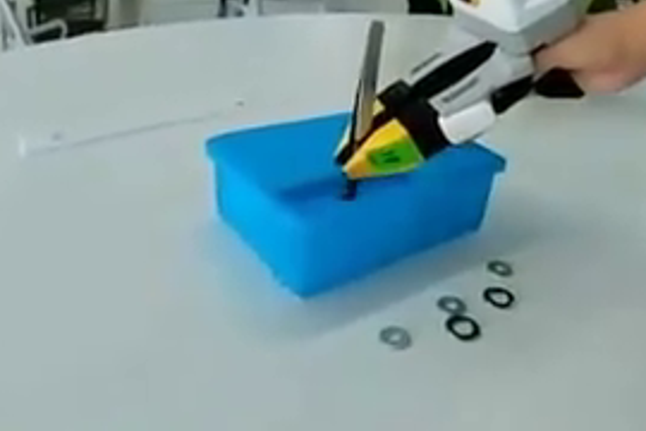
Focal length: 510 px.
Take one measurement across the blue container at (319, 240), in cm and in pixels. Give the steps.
Actual span ≈ 17.9 cm
Edges: (228, 222), (503, 169)
Span in pixels = √((503 - 228)² + (222 - 169)²) = 280 px
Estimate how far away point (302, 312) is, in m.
0.260
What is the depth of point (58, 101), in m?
0.496
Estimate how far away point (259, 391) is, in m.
0.210
